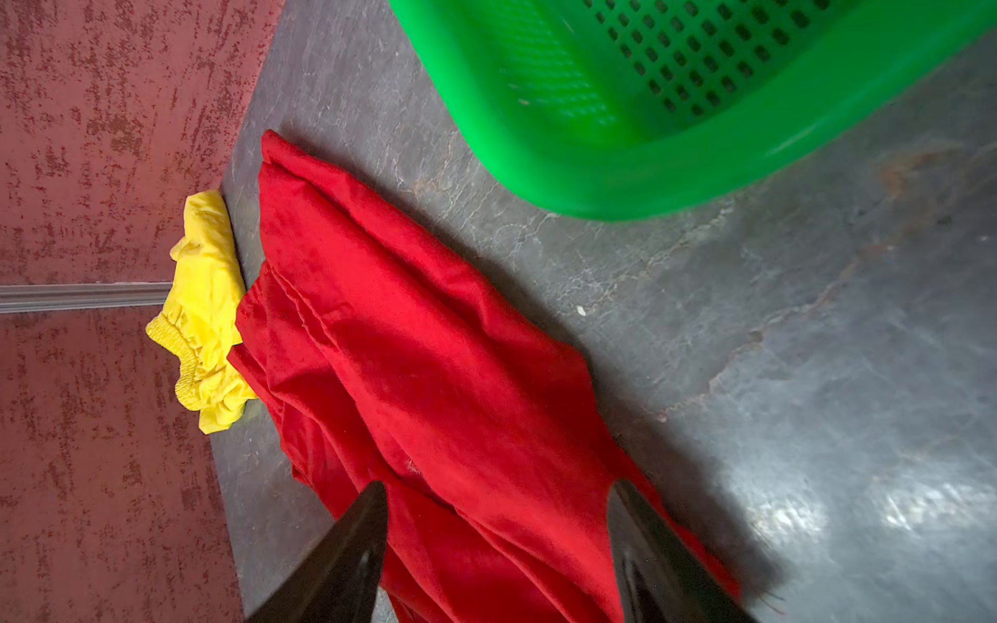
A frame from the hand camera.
In a straight line, how far is the green perforated basket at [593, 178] from the fingertips? Use cm. Return JSON.
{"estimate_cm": 8.5}
Left/right offset of the red shorts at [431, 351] with respect to the end effector? Use cm. Return JSON. Positive means right.
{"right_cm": -3.7}
If we only count the gripper's forward direction, how far is the red shorts from the fingertips? Use cm. Return JSON.
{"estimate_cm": 12.8}
